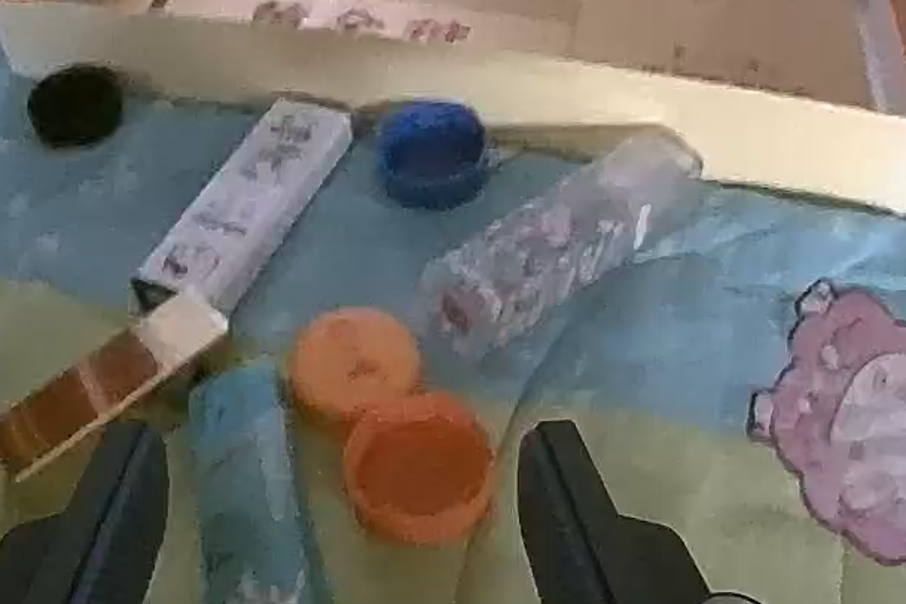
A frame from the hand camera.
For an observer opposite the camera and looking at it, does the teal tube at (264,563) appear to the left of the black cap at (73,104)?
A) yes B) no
A
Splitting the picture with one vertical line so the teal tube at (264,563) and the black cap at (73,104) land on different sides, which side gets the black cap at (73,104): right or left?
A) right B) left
B
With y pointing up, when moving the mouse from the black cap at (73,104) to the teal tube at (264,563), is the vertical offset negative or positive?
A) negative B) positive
A
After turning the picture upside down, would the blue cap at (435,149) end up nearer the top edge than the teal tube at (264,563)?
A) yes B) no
B
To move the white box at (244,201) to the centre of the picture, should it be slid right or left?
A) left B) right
B
